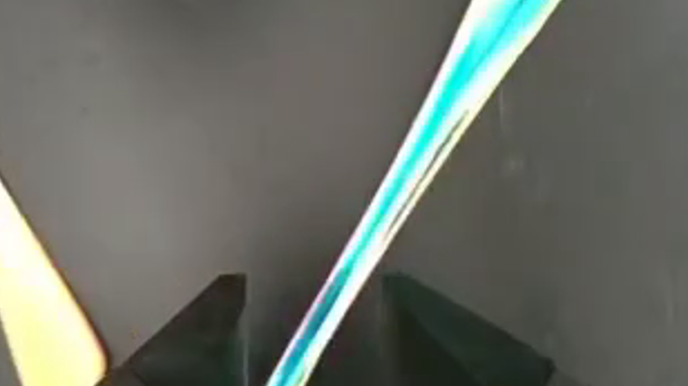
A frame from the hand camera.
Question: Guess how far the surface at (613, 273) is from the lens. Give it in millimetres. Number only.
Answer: 160

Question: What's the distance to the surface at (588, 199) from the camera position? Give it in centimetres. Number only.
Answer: 16.2

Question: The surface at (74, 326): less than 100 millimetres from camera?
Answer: No.

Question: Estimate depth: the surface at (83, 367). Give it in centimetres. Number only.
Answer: 14.8

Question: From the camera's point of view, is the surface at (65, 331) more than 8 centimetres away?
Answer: Yes.

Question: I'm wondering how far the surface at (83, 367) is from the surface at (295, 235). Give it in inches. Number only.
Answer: 2.1

